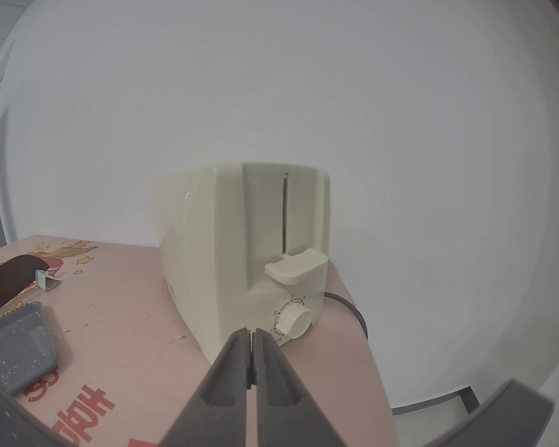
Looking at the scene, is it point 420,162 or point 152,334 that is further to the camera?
point 420,162

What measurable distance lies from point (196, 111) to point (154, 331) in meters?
0.382

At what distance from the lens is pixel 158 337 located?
14.8cm

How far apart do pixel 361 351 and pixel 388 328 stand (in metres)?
0.372

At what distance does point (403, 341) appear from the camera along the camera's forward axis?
0.406 meters

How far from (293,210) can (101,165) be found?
20.61 inches

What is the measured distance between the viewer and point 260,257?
0.417ft

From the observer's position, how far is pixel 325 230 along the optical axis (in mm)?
173

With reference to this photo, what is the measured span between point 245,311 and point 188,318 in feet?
0.245

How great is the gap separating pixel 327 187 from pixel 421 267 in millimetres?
385

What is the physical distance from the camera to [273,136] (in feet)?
1.091

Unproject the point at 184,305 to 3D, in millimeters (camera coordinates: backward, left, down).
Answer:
(-152, 88, 78)

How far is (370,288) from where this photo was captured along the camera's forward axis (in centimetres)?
40.5

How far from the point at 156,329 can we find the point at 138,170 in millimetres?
362

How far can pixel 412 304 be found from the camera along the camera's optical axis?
404 millimetres

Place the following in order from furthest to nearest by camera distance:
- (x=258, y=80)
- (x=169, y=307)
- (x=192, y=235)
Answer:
(x=258, y=80)
(x=169, y=307)
(x=192, y=235)

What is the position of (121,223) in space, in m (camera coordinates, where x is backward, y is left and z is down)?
(-0.382, 0.405, -0.005)

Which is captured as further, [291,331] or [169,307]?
[169,307]

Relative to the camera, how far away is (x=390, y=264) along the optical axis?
1.275ft

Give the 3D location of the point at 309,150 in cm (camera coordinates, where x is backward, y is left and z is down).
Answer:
(-33.9, -5.6, -13.5)

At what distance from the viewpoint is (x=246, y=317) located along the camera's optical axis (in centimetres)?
12.2

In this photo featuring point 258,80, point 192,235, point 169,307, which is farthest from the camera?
point 258,80

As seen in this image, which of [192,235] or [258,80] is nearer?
[192,235]
